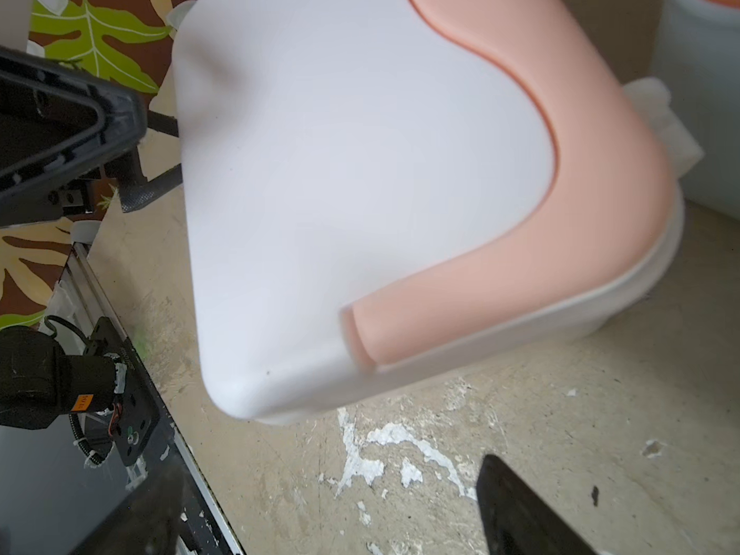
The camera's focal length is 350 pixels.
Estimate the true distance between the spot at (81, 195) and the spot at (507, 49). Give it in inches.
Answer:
9.4 in
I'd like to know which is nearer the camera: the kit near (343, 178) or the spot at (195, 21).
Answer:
the kit near (343, 178)
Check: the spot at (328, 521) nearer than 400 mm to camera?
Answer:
yep
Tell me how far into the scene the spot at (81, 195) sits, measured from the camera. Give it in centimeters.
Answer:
19.8 cm
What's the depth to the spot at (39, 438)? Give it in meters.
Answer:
0.504 m
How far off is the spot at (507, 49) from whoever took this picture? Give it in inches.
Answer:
3.5 in
